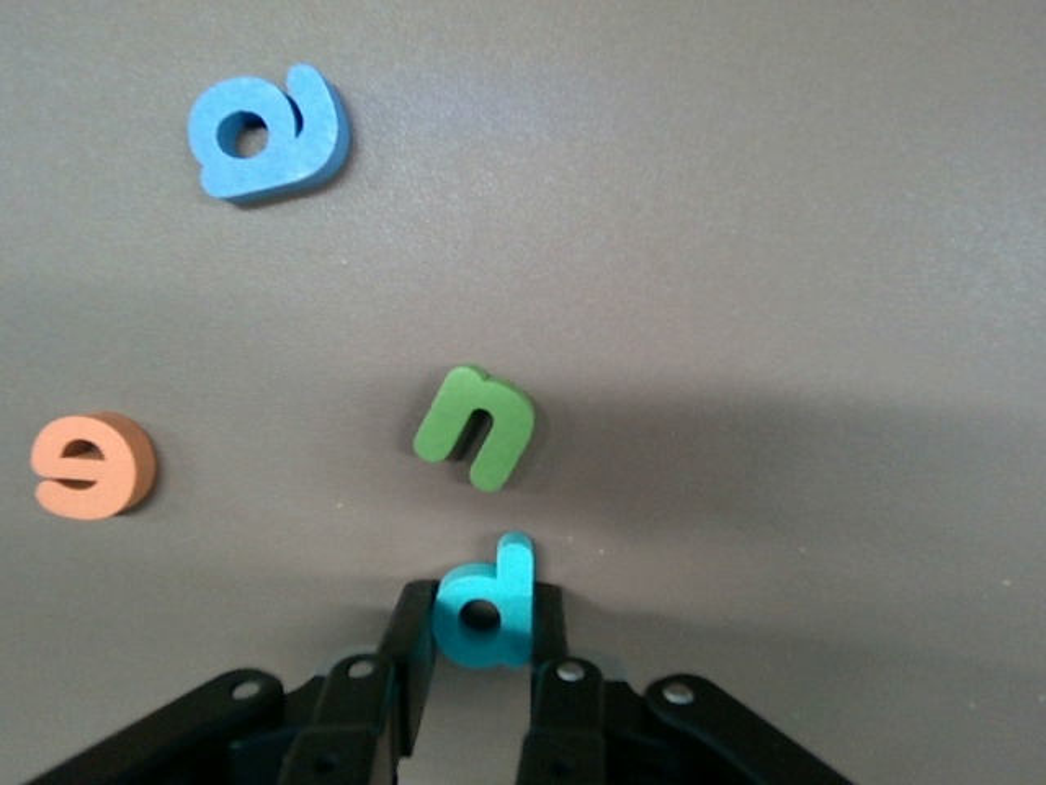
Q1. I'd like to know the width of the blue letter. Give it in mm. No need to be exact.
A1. roughly 25 millimetres

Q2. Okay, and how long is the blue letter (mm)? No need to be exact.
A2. roughly 36 millimetres

